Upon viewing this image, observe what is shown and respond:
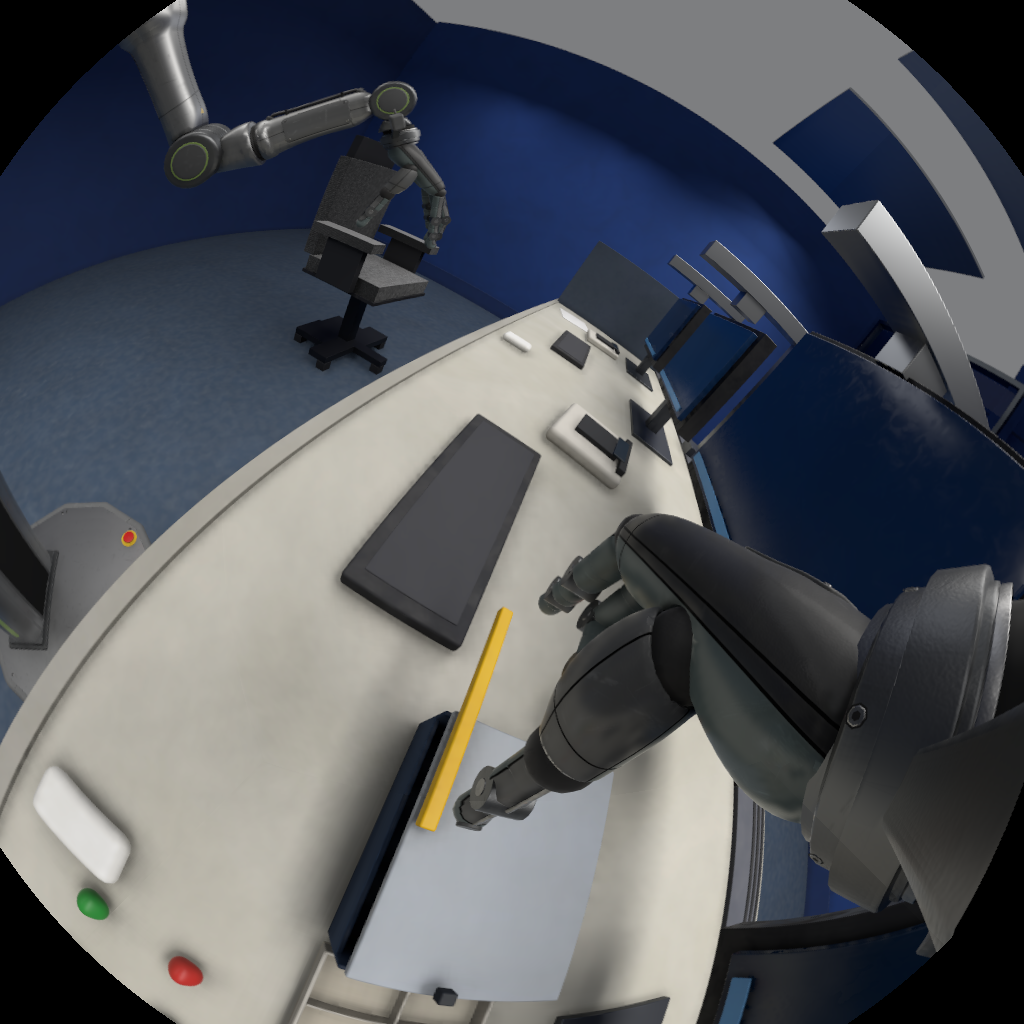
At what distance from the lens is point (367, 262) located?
1.611 meters

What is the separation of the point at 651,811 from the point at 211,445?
169.8 centimetres

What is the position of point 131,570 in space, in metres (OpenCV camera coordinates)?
(-0.375, 0.058, 0.221)

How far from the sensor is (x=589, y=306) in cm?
227.1

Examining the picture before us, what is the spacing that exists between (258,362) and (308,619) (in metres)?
1.860

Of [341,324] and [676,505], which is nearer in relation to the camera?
[676,505]

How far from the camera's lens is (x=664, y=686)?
0.244 ft

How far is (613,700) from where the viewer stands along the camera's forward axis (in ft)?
0.257

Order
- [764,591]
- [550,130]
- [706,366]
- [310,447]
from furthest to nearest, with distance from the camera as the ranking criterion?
[550,130] > [706,366] > [310,447] > [764,591]

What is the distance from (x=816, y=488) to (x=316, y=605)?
2.086 ft

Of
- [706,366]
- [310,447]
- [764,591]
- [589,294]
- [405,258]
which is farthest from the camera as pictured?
[589,294]

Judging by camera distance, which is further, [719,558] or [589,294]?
[589,294]

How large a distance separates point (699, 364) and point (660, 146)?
11.905 ft

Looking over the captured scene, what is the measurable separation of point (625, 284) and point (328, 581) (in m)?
2.580

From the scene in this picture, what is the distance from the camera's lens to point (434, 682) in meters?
0.350

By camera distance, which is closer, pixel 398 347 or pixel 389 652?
pixel 389 652

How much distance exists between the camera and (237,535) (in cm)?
32.5

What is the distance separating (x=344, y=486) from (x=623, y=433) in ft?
2.965

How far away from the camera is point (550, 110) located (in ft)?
7.305

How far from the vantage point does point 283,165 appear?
2169 millimetres

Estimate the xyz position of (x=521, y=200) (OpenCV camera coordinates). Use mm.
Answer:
(103, -3381, 3004)

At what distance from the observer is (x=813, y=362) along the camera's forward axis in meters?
0.488

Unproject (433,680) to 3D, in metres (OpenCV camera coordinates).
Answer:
(-0.082, 0.176, 0.351)
